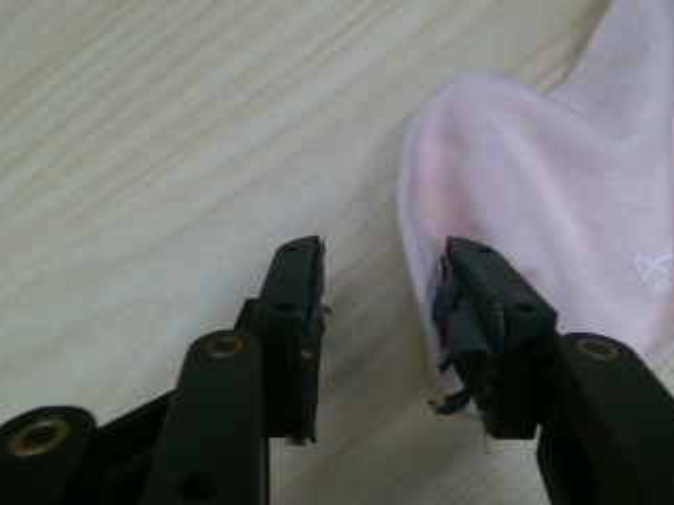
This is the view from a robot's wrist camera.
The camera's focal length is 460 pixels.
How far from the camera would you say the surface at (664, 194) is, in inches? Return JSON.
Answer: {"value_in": 3.7}
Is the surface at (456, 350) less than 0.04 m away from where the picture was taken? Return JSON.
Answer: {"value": false}
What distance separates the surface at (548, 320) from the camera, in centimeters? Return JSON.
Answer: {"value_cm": 6.9}
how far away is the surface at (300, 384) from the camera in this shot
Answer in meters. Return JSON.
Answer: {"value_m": 0.077}
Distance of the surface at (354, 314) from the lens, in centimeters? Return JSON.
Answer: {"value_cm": 11.6}
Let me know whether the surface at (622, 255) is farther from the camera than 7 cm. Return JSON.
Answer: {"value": true}
